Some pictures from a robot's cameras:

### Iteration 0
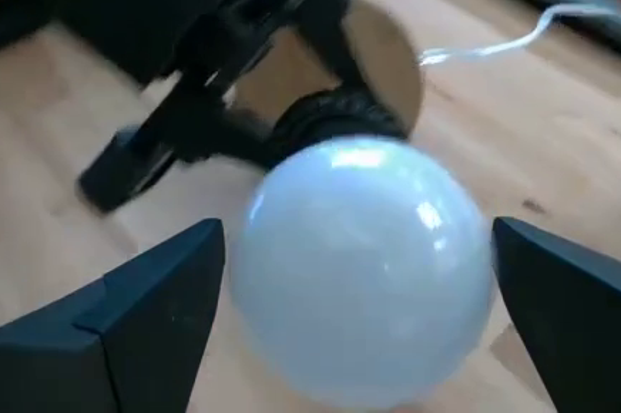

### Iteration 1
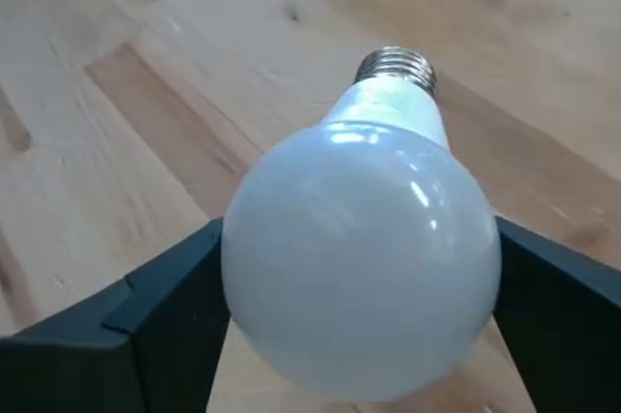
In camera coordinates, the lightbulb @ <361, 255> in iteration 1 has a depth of 7.8 centimetres.
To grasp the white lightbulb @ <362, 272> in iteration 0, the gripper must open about 5.7 centimetres.
